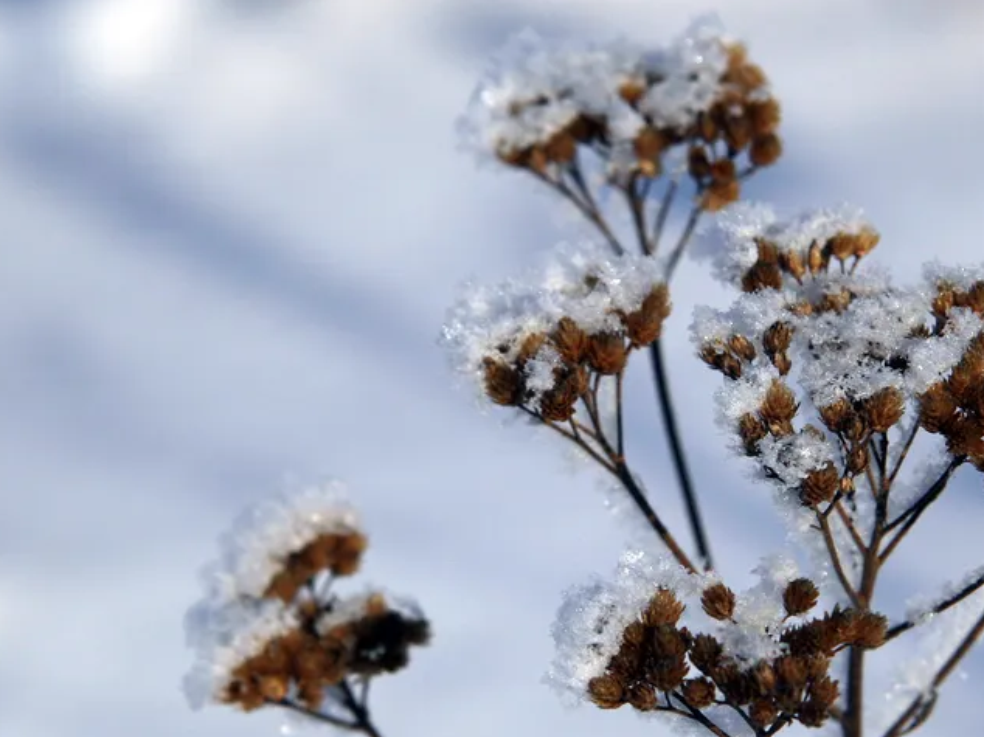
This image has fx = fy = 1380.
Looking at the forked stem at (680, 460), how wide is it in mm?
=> 1 millimetre.
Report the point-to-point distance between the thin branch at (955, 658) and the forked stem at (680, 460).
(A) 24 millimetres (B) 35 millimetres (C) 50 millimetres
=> A
